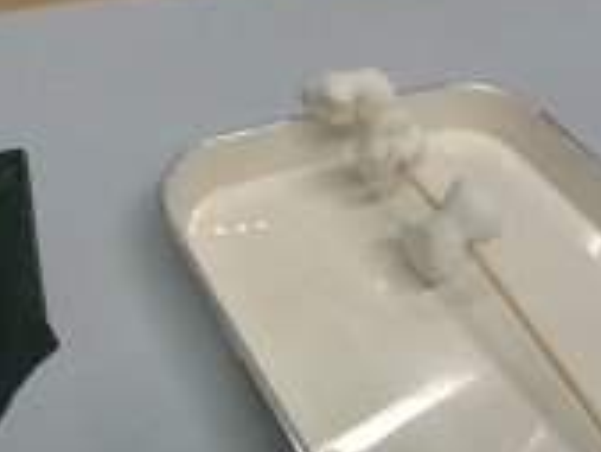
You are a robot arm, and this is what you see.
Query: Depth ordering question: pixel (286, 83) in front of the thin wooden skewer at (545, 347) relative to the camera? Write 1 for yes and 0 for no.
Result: 0
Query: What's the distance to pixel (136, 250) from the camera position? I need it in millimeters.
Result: 241 mm.
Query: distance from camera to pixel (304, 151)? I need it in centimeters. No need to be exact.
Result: 27 cm.
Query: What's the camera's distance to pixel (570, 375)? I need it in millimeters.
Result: 212 mm.
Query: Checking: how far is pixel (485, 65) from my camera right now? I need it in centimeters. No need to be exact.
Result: 34 cm.
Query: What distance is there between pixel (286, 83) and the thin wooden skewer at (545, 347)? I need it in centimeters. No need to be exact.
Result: 15 cm.
